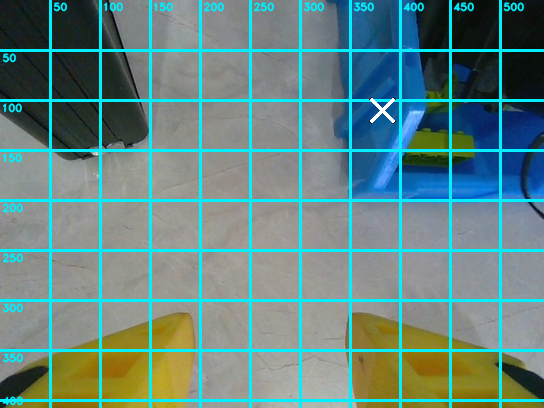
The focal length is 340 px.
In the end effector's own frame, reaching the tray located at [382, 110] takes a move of 0.08 metres right, 0.03 metres up and 0.15 metres forward.
